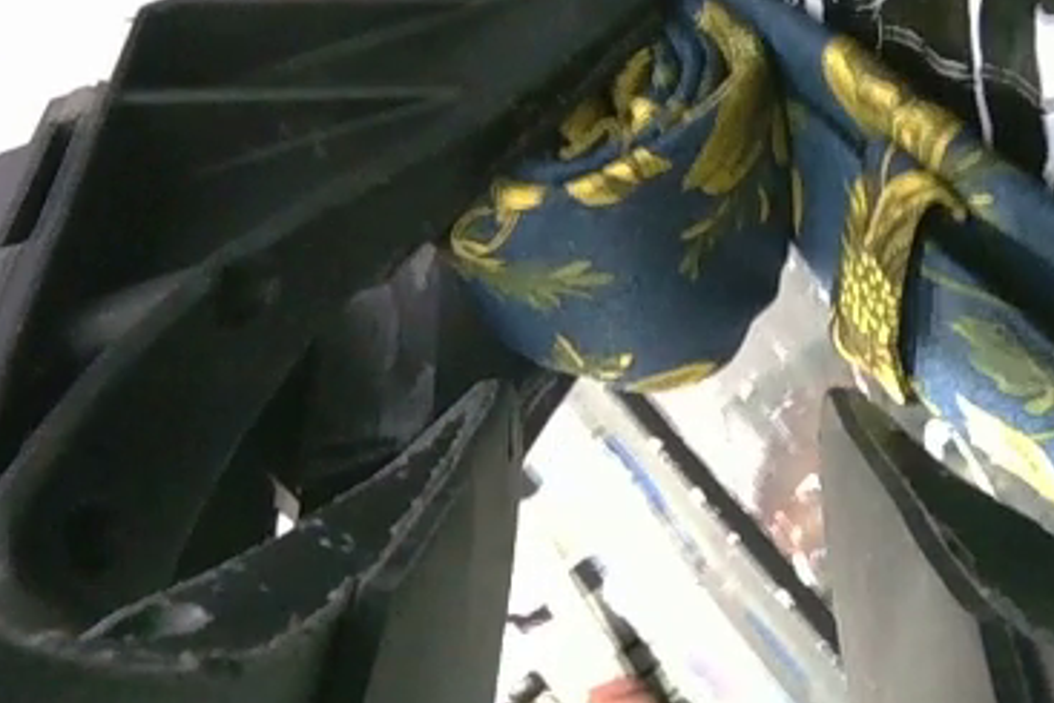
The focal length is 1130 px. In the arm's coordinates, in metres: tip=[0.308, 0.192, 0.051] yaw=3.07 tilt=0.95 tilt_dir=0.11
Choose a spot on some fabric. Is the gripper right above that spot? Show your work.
Fabric: at (751, 142)
Spot straight below the gripper: (845, 285)
Error right in the picture ≈ -0.023 m
Error up in the picture ≈ 0.008 m
Picture right, in the arm's axes = (cos(yaw), sin(yaw)) = (cos(3.07), sin(3.07)) = (-0.997, 0.072)
Picture up, in the arm's axes = (-sin(yaw), cos(yaw)) = (-0.072, -0.997)
Move = error right × picture right + error up × picture up = -0.023 × (-0.997, 0.072) + 0.008 × (-0.072, -0.997) = (0.022, -0.010) m
Target = tip + move = (0.308, 0.192) + (0.022, -0.010) = (0.330, 0.182) m
Length of the move = √(0.022² + (-0.010)²) = 0.024 m
Lined up (within 0.02 m)? 0.024 ≥ 0.02, so no
